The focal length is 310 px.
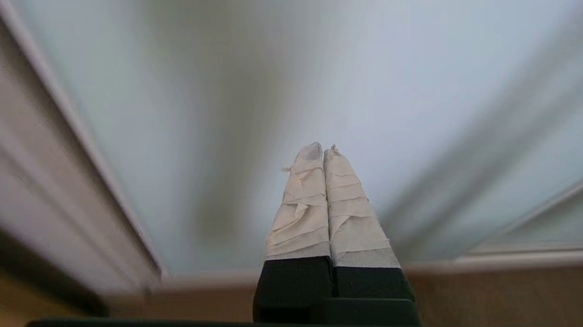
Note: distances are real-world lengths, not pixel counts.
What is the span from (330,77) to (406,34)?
0.08 metres

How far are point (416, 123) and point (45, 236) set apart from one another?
1.899 ft

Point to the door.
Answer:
(271,89)

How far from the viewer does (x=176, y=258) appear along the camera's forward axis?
26.86 inches

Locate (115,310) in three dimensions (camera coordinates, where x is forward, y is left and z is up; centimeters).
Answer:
(75.9, 44.4, -37.3)

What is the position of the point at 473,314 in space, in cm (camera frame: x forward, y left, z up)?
(90.1, -54.9, -45.6)

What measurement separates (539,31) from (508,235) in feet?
2.02

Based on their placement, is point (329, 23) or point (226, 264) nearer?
point (329, 23)

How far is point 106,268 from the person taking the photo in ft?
1.98

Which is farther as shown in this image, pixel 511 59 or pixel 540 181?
pixel 540 181

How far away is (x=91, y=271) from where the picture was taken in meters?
0.60

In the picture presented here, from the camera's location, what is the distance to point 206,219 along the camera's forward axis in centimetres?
54.9

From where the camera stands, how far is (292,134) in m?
0.39

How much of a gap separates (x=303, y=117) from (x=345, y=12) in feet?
0.43

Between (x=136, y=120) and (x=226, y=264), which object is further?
(x=226, y=264)

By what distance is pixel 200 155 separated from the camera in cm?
40.4

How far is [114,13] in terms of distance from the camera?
0.25 meters

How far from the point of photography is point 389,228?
0.65 m
